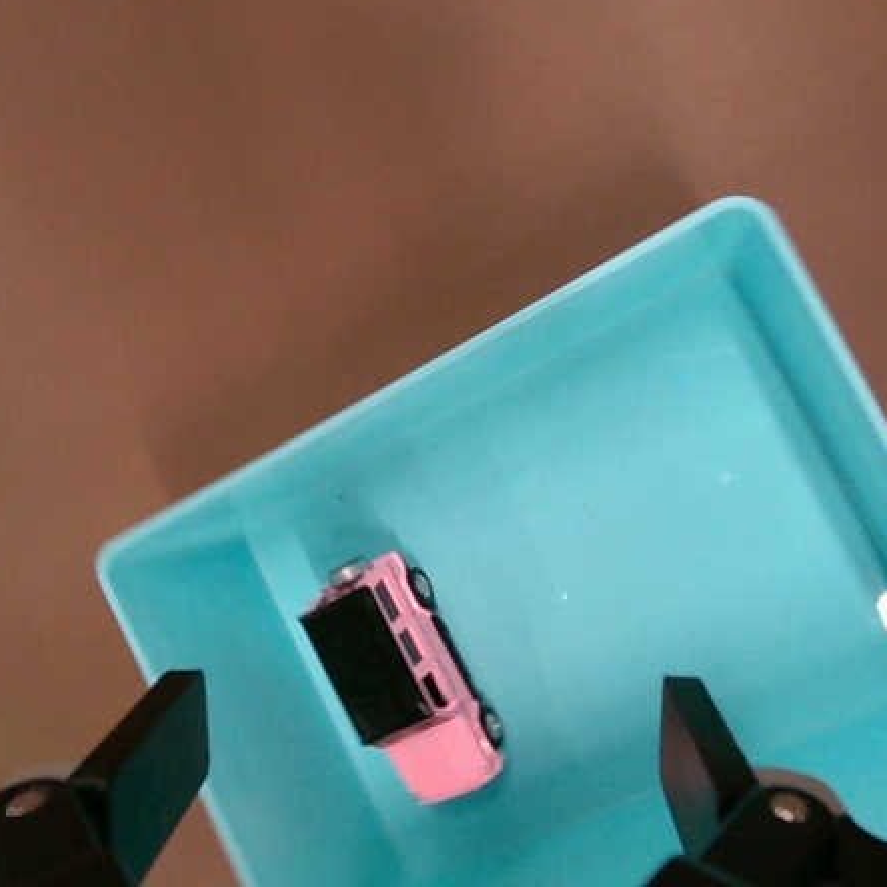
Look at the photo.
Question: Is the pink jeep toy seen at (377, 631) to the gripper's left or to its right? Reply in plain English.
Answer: To reach the pink jeep toy seen at (377, 631), the hand has to go left.

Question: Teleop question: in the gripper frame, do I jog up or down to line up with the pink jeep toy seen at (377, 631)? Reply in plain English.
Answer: In the tool frame, pointing straight at the pink jeep toy seen at (377, 631) requires the gripper to move down.

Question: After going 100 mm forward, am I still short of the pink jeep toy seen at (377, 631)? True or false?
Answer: True.

